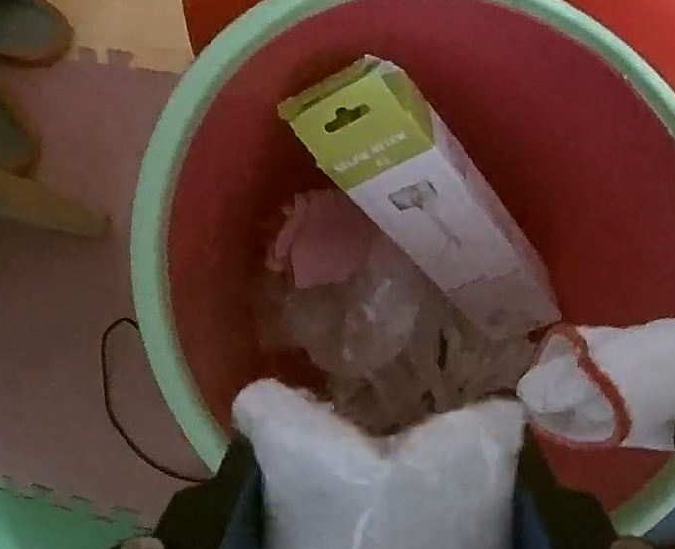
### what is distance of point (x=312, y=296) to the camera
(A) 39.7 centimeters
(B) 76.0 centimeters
A

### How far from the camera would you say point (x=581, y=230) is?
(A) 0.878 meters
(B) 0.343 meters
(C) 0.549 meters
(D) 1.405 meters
B

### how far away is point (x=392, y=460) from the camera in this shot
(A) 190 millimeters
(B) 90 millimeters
B

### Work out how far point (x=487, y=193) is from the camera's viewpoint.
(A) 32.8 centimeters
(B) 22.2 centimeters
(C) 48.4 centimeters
A

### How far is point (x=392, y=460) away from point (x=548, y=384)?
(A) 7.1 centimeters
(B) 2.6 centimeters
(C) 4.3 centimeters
A

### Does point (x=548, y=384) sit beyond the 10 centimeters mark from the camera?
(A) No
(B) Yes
B

